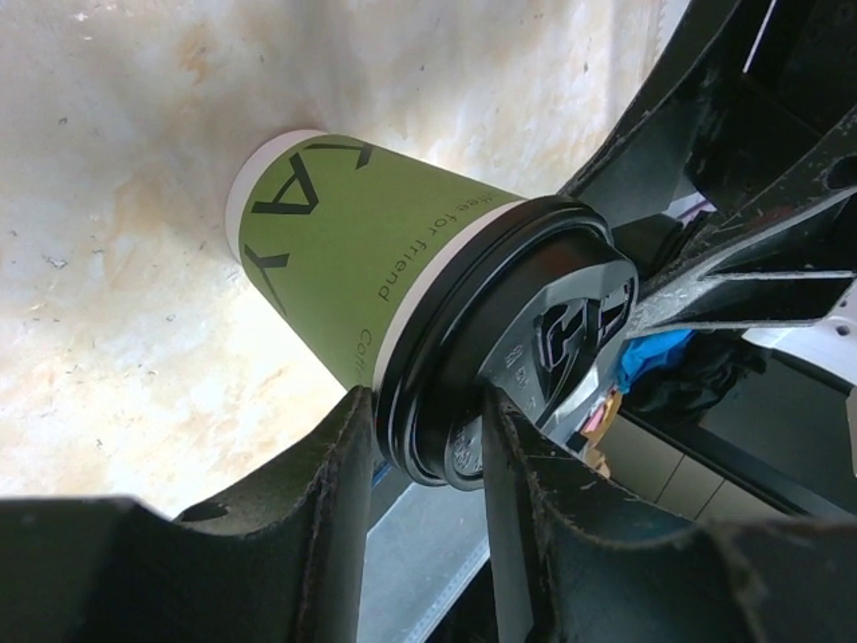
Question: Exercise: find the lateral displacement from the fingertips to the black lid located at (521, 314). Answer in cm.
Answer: Should be 2.2 centimetres to the right.

